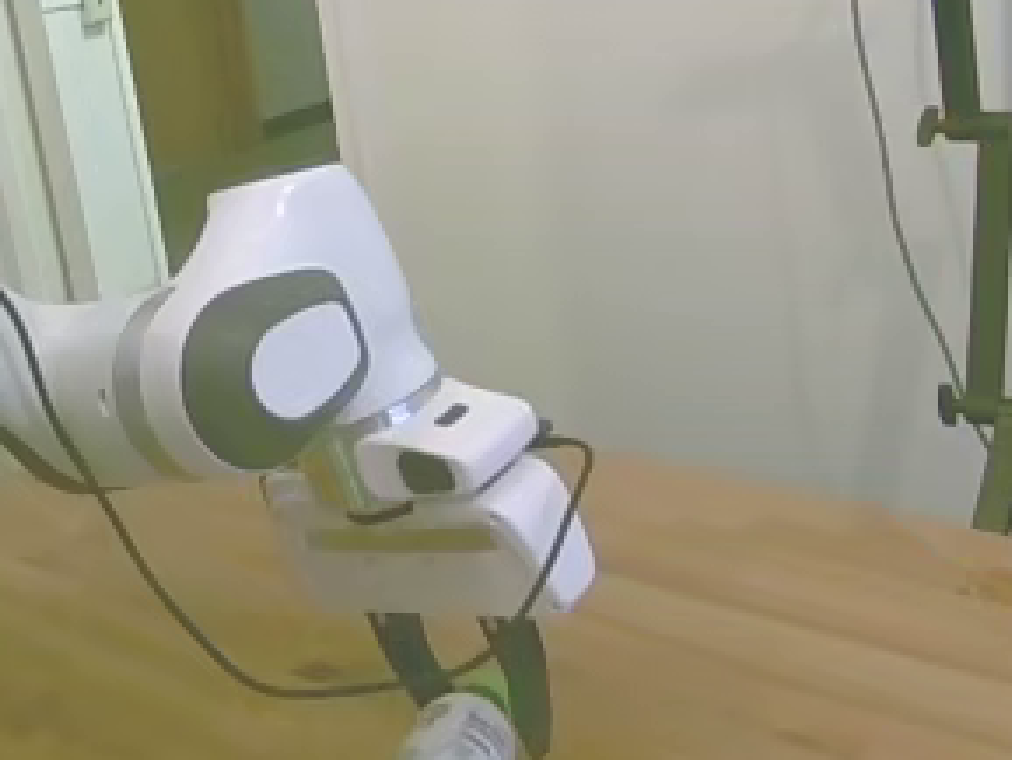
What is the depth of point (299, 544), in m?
0.784
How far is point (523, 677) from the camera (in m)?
0.721
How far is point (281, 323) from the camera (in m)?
0.624
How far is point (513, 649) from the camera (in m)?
0.718
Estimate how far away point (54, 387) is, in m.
0.662
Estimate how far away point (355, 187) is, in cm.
70.2
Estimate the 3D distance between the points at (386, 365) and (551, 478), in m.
0.100
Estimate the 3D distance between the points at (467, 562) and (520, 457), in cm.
6.2
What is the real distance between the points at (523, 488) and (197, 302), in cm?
18.7
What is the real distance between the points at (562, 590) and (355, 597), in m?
0.147
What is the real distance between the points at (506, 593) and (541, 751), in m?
0.104
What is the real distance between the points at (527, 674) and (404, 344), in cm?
18.6
